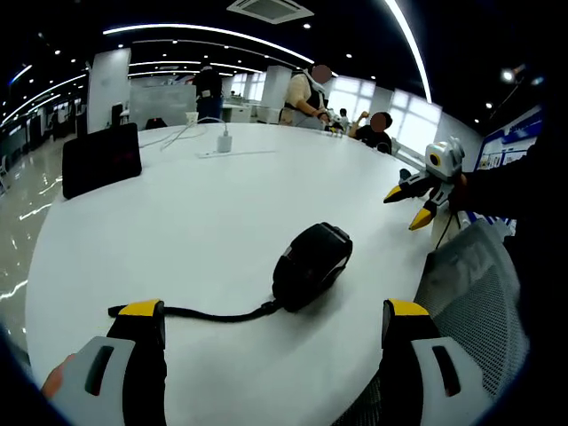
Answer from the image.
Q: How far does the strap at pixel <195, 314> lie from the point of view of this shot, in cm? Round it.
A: 16 cm
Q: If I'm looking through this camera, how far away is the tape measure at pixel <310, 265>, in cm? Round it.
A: 15 cm
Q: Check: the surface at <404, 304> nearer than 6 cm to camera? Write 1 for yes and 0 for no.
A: 0
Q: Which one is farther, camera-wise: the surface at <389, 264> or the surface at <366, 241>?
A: The surface at <366, 241>
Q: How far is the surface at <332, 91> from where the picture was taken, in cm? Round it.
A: 522 cm
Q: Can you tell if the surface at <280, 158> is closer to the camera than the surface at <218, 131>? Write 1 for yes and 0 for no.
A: 1
